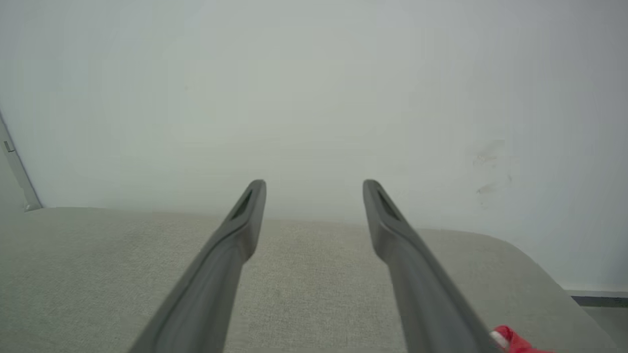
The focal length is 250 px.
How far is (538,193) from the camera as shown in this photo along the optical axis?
0.587 meters

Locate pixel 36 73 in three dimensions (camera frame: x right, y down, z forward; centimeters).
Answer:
(-77.0, -28.6, 62.5)

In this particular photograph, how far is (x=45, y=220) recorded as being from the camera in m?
0.493

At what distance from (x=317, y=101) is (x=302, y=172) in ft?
0.596

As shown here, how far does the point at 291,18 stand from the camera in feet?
1.688

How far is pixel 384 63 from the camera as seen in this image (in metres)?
0.525

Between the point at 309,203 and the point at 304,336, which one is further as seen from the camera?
the point at 309,203

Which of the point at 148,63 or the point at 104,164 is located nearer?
the point at 148,63

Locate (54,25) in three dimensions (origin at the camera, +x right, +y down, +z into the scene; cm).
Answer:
(-65.9, -38.5, 57.0)

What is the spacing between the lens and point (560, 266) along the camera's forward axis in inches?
25.61

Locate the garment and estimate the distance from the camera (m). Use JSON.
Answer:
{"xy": [513, 342], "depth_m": 0.233}

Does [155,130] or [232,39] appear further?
[155,130]

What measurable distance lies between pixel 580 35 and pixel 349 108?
0.481 m

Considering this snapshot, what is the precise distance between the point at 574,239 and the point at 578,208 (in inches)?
3.73

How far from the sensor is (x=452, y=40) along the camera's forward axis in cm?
49.4

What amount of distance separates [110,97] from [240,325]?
2.261 ft

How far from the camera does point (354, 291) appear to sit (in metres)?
0.328

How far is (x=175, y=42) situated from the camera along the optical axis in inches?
22.00
